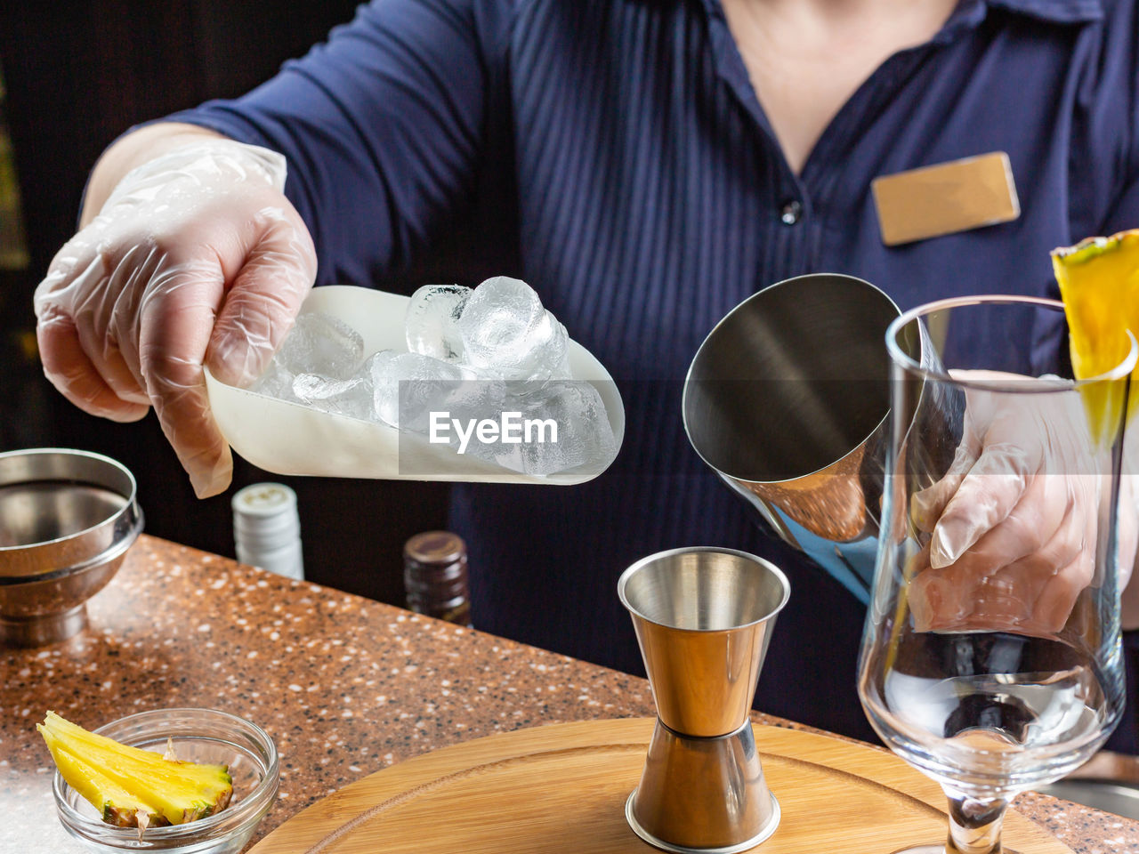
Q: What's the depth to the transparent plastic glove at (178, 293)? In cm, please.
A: 57.7 centimetres.
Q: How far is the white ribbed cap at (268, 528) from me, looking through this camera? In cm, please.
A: 83.9 centimetres.
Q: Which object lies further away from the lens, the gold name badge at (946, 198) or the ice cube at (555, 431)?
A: The gold name badge.
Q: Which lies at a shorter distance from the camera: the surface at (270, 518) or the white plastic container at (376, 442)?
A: The white plastic container at (376, 442).
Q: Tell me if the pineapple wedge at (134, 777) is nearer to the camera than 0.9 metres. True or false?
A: True.
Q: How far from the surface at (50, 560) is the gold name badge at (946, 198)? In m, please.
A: 0.420 metres.
